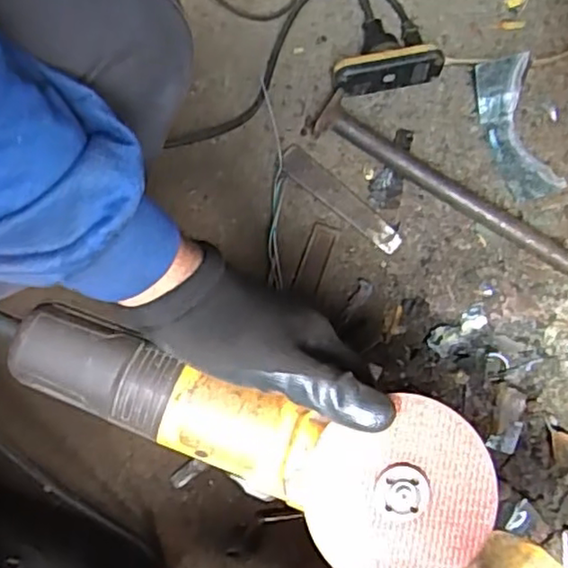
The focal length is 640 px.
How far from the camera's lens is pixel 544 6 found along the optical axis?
699 millimetres

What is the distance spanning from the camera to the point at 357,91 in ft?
2.185

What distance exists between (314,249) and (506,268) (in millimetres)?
191

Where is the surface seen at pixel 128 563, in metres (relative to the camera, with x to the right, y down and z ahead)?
(-0.130, 0.234, 0.542)

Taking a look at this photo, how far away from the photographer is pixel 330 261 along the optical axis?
640 mm

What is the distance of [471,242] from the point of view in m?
0.642

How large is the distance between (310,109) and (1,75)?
17.07 inches

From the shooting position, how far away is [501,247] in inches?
25.11

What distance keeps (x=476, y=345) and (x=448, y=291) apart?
58mm

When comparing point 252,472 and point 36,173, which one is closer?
point 36,173

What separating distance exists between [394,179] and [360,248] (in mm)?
81

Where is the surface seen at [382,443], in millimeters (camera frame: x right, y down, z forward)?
(55, 88, 358)

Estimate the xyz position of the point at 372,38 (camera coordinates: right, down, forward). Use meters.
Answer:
(0.091, -0.254, 0.663)

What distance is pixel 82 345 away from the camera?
0.384 metres

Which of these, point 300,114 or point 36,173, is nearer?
point 36,173

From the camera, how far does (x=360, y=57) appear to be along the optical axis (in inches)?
25.15

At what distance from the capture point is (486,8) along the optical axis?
2.299ft

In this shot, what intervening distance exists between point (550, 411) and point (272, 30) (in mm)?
474

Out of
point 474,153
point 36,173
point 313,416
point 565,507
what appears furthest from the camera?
point 474,153

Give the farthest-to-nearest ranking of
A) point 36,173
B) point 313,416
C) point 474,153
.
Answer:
point 474,153 > point 313,416 > point 36,173

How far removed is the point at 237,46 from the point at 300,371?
45.5 cm

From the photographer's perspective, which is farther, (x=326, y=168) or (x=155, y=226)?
(x=326, y=168)

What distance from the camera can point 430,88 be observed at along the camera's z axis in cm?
67.8
